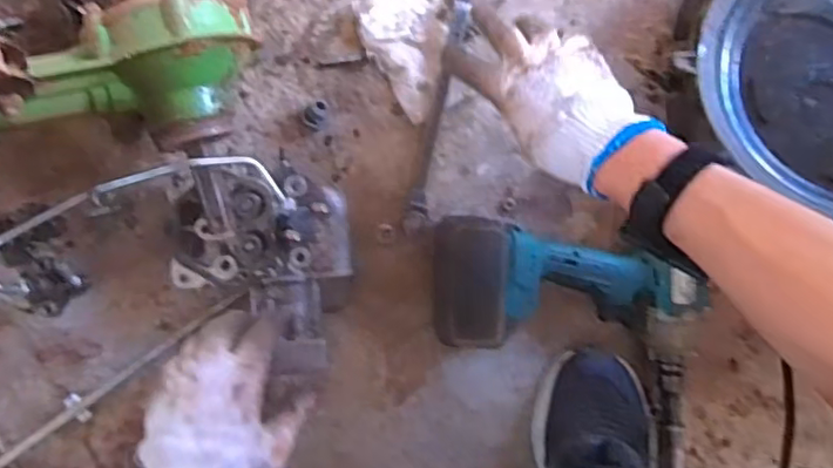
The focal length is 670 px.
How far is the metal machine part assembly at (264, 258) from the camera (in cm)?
59.5
